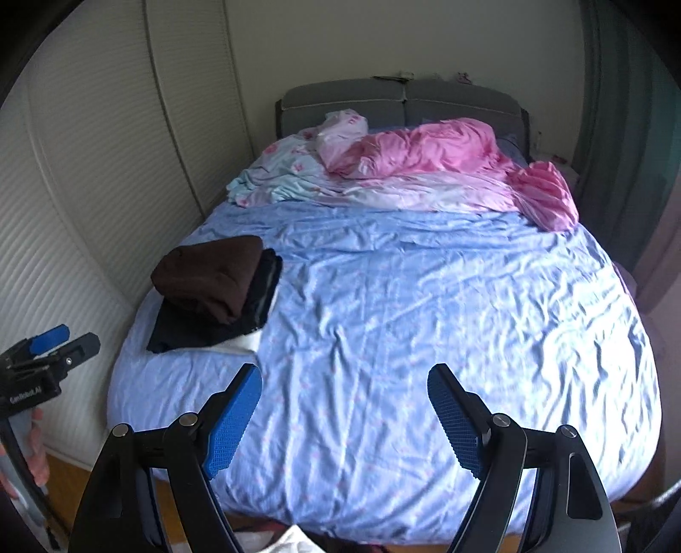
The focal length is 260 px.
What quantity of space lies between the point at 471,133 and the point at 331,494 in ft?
4.245

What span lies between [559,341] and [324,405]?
1.869ft

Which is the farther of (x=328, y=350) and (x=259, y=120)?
(x=259, y=120)

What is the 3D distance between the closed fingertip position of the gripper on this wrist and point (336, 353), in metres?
0.416

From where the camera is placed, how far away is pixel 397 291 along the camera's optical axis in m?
0.618

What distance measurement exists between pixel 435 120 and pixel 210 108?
1.674 metres

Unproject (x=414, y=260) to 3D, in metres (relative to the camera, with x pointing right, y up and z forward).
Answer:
(0.185, 0.082, 0.668)

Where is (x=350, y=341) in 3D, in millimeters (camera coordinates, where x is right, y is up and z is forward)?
(12, -105, 550)

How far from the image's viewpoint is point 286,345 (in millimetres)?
557

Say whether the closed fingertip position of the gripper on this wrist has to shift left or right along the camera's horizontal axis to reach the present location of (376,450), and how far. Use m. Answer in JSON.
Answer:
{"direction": "right", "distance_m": 0.056}

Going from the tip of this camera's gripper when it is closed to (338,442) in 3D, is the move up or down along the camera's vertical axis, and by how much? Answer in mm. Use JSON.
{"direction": "down", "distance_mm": 237}

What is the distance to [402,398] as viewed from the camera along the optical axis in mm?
459

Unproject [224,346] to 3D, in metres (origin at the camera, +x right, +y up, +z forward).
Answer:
(-0.279, -0.125, 0.553)

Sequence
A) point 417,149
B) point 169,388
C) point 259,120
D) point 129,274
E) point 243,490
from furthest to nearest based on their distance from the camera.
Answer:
point 259,120, point 129,274, point 417,149, point 169,388, point 243,490

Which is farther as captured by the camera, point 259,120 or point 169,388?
point 259,120

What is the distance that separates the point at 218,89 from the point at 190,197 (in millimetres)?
971

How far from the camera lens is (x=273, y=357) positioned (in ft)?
1.781

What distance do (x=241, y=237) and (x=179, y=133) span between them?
1433 mm

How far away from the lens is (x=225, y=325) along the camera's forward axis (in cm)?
49.2

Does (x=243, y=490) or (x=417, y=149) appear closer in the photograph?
(x=243, y=490)

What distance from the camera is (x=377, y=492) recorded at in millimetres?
358

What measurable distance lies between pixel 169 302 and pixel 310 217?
514 millimetres

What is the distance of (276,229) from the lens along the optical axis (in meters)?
0.811

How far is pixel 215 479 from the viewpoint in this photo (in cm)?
39.3

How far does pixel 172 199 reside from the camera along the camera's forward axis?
135.5 centimetres

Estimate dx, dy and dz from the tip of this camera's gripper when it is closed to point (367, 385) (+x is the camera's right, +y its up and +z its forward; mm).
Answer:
(43, -144, 356)

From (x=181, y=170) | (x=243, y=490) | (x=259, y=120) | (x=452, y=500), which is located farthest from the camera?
(x=259, y=120)
